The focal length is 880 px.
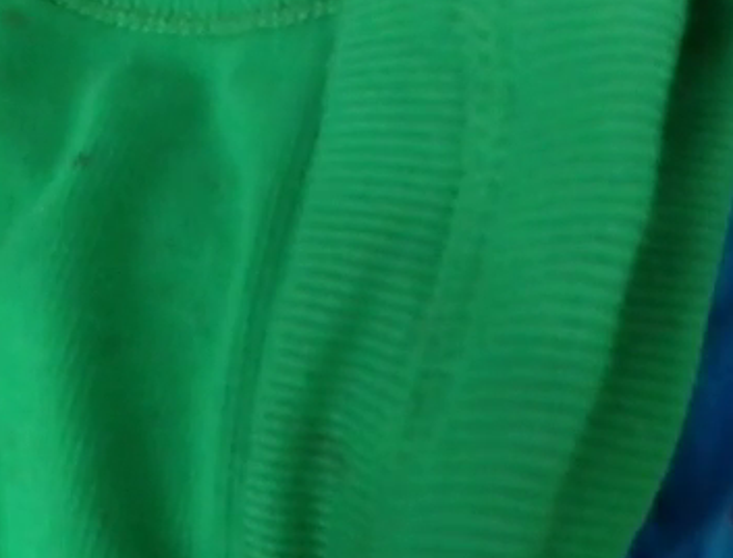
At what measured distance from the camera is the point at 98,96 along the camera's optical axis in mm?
114

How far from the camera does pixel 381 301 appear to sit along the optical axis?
0.091 meters

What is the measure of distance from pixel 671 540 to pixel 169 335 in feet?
0.301

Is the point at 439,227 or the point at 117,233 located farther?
the point at 117,233

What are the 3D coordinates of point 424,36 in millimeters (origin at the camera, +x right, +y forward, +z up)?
(6, 93, 26)

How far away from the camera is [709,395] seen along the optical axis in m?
0.135

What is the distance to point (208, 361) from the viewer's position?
107 millimetres

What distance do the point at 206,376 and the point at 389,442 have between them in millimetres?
30

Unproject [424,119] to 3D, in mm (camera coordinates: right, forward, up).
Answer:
(6, 91, 17)

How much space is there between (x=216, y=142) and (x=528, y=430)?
60 millimetres

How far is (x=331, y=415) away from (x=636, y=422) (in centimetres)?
3.1

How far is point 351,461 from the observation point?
3.55 inches

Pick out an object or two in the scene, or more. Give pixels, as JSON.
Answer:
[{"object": "green garment", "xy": [28, 330]}]

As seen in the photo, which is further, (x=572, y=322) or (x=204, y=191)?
(x=204, y=191)

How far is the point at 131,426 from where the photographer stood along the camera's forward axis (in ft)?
0.349

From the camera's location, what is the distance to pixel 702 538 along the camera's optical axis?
5.54 inches

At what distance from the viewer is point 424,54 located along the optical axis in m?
0.093

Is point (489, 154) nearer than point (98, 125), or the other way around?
point (489, 154)
